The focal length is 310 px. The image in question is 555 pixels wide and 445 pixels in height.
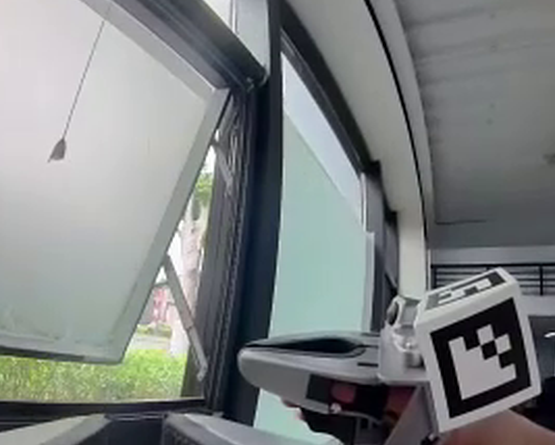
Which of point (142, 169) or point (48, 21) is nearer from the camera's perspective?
point (48, 21)

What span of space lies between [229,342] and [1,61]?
2.200 ft

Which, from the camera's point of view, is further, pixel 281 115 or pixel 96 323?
pixel 281 115

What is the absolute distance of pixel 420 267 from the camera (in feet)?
10.08

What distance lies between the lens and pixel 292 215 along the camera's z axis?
1.14 metres

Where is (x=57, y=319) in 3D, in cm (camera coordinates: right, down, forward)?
(-45.2, 20.5, 52.7)

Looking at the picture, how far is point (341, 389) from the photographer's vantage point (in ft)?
0.67

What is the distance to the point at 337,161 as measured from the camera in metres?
2.01

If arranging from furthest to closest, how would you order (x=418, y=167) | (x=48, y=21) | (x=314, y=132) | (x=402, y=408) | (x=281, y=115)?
(x=418, y=167) → (x=314, y=132) → (x=281, y=115) → (x=48, y=21) → (x=402, y=408)

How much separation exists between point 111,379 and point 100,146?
0.56 meters

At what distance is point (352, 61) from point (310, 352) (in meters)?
1.75

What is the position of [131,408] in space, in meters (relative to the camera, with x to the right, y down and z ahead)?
(-0.185, 0.265, 0.362)

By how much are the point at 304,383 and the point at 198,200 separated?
624 mm

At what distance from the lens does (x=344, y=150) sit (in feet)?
7.11

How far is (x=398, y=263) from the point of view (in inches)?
124.30

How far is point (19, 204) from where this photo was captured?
43.8 centimetres

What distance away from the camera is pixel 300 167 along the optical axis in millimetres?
1239

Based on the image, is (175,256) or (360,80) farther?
(360,80)

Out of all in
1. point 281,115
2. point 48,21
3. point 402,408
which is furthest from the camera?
point 281,115

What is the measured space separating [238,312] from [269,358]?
40.0cm

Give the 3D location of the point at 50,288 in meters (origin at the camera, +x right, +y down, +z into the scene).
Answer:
(-0.448, 0.129, 0.511)

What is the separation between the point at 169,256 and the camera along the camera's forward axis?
2.380 feet

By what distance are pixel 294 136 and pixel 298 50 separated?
1.927ft
